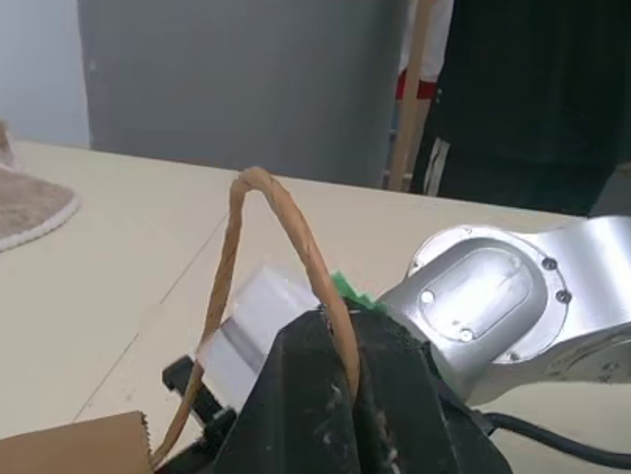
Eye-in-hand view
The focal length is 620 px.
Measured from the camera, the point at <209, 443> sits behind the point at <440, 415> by 13.0 cm.
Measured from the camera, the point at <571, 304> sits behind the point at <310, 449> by 16.4 cm.
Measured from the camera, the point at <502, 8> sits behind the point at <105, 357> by 47.6 cm.
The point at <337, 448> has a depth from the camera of 5.9 cm.
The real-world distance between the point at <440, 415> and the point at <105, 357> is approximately 37.1 cm.
